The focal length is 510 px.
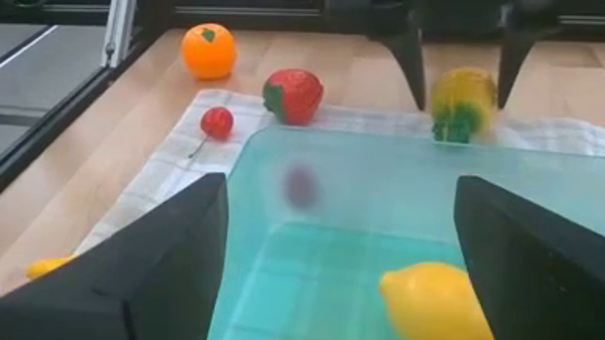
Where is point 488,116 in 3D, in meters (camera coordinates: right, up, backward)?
(0.134, 0.039, -0.368)

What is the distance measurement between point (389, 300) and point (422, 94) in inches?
6.92

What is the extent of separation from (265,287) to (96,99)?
0.969 ft

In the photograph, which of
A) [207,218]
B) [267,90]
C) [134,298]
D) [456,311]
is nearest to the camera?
[134,298]

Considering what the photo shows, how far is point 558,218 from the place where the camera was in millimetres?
84

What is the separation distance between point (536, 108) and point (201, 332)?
402 mm

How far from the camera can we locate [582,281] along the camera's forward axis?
0.219 feet

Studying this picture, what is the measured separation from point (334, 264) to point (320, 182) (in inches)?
1.88

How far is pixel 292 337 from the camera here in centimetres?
26.3

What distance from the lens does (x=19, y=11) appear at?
63.8cm

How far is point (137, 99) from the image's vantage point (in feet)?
1.539

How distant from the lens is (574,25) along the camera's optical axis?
51.2 centimetres

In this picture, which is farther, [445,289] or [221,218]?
[445,289]

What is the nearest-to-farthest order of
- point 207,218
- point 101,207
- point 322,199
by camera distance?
point 207,218 < point 322,199 < point 101,207

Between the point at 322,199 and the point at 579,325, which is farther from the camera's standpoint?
the point at 322,199

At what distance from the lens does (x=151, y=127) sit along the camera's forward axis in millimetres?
430

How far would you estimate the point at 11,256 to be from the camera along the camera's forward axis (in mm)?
319

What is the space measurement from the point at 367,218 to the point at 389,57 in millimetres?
252

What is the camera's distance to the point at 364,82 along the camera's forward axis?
0.471 metres

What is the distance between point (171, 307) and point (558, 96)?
1.444 feet

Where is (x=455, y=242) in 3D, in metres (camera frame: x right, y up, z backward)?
(0.089, -0.042, -0.304)

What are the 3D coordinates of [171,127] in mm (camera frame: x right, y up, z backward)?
(-111, 36, -428)

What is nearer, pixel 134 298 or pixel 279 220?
pixel 134 298
